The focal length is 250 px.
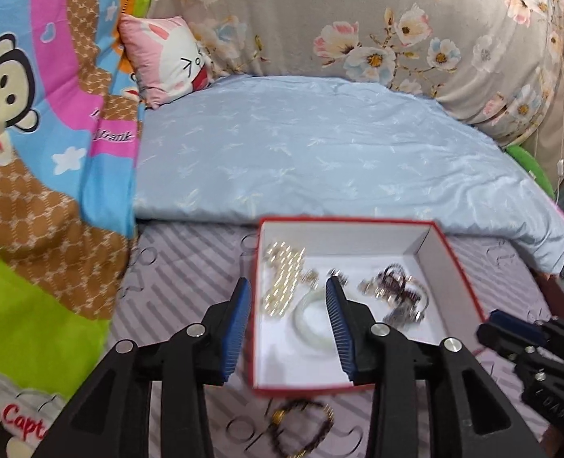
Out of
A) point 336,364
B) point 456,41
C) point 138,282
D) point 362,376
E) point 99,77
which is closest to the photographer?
point 362,376

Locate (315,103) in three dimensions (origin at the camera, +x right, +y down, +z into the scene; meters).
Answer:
(0.103, -0.394, 0.708)

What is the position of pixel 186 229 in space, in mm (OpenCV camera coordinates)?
(-136, 2, 337)

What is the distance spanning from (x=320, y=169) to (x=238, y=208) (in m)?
0.167

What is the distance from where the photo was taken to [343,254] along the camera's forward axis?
1.044ft

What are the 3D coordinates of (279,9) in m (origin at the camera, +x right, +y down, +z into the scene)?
(-0.015, -0.813, 0.656)

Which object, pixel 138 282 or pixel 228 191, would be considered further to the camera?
pixel 228 191

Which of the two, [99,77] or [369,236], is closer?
[369,236]

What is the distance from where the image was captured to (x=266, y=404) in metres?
0.186

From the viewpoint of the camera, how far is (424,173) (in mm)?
442

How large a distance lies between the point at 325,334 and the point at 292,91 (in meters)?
0.798

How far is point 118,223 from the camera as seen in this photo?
1.006 feet

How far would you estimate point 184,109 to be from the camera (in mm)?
606

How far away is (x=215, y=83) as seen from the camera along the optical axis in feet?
2.739

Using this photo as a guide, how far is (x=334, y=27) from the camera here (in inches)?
27.77

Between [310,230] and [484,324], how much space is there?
211 mm

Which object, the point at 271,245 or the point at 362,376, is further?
the point at 271,245

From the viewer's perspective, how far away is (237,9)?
2.129ft

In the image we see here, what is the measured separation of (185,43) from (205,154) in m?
0.579

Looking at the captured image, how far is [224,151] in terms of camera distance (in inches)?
17.00

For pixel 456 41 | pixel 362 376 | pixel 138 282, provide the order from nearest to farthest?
pixel 362 376
pixel 138 282
pixel 456 41

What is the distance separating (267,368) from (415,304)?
0.186 m

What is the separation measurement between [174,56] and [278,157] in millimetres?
566
